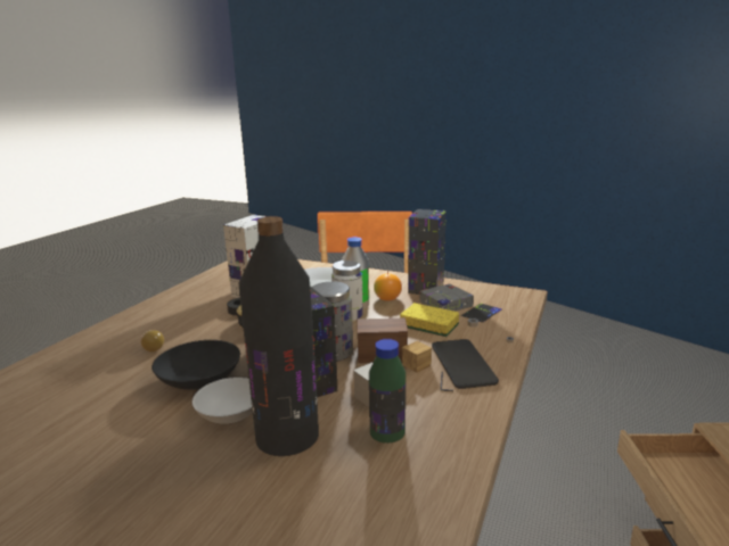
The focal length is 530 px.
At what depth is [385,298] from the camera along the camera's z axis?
1175 millimetres

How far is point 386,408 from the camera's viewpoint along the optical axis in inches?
27.94

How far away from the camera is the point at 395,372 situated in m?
0.70

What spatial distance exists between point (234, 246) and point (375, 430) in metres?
0.61

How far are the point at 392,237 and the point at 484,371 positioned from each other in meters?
1.56

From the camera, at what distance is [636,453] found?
143.1 cm

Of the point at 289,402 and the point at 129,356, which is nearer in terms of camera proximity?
the point at 289,402

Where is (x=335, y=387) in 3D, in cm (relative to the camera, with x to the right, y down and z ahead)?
(-4.6, 18.2, 84.8)

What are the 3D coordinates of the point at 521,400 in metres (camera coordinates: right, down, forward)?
(0.724, 0.595, 2.447)

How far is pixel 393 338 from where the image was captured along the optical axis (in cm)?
91.9

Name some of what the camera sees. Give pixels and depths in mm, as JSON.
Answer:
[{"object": "ball", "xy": [152, 340], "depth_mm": 974}, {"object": "card", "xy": [481, 312], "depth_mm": 1124}, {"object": "bottle", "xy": [279, 345], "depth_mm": 654}, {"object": "box", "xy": [426, 249], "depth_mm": 1182}]

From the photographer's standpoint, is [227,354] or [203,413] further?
[227,354]

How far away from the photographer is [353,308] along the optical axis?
3.548 ft

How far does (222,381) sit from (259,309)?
9.85 inches

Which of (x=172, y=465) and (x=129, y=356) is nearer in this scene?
(x=172, y=465)

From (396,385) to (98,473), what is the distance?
0.40 metres

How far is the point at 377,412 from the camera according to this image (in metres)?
0.72

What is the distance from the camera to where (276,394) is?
2.221 feet
